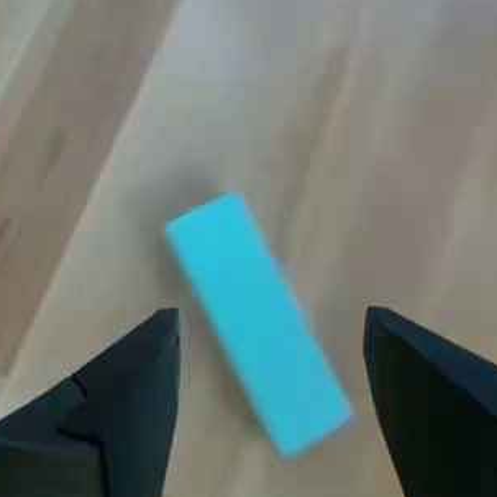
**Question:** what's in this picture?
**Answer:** It's a slightly blurry close-up of a plain turquoise rectangular block on a wooden surface, with black gripper fingers at the lower left and right.

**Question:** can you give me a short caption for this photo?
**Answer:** A bright blue block lies on a wooden surface between two dark gripper fingers.

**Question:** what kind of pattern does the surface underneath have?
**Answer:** It has a streaky wood grain in light and darker brown tones.

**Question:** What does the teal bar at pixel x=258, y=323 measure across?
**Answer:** approx. 3.1 centimeters

